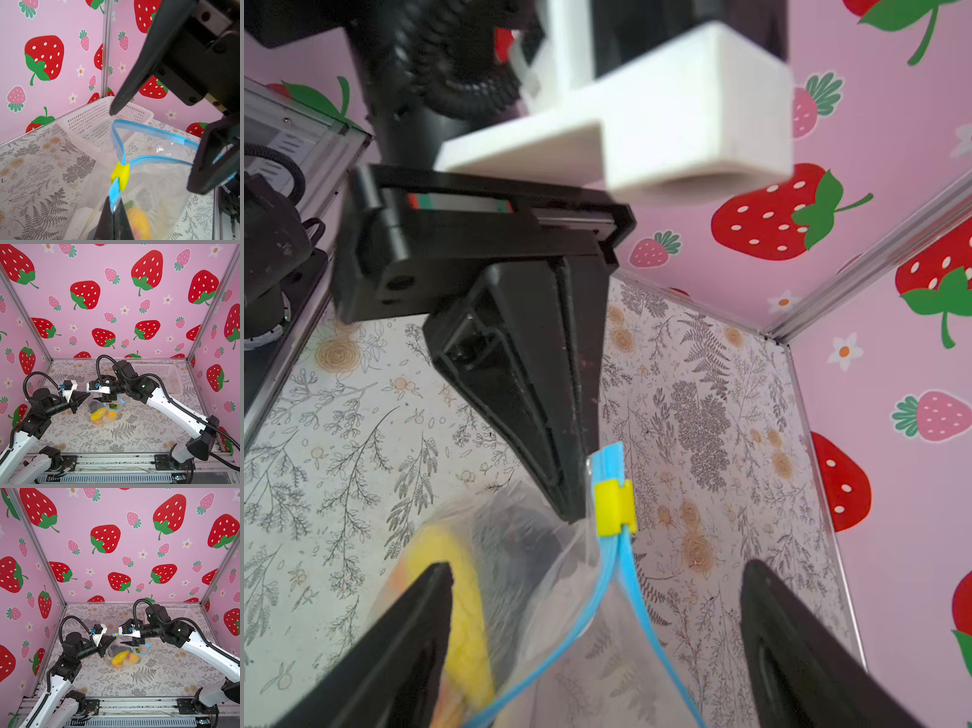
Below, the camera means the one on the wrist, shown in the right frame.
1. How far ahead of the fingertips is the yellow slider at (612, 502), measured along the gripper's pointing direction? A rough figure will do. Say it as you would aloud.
One inch.
